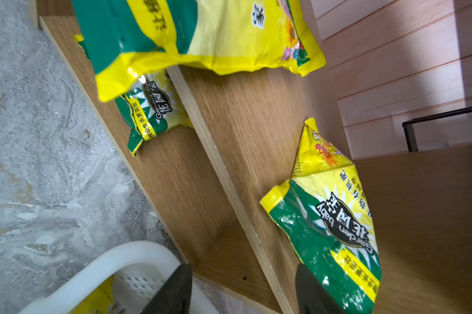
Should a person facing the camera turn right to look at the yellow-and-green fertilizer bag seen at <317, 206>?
no
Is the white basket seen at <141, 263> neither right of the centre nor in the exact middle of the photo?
yes
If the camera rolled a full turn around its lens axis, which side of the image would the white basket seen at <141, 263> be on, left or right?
left
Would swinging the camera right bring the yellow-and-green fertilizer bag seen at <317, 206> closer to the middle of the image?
yes
